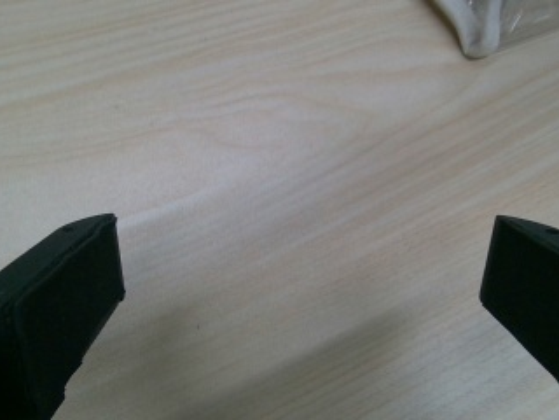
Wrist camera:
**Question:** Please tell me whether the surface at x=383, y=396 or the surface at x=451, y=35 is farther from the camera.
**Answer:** the surface at x=451, y=35

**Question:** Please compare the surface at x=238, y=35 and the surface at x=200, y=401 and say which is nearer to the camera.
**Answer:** the surface at x=200, y=401

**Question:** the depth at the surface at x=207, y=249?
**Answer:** 4.9 inches

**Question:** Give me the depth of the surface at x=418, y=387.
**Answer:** 4.5 inches

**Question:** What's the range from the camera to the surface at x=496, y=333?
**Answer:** 4.9 inches

